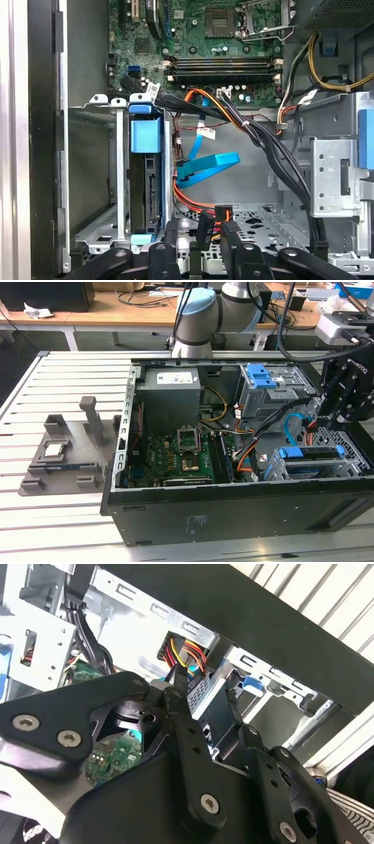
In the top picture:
[request] Let me know the length of the black connector at pixel 207,225. A rough figure will do.
[reply] 3 centimetres, roughly.
[request] Which is the more distant of the disk at pixel 144,181 and the black connector at pixel 207,225?
[reply] The disk is further away.
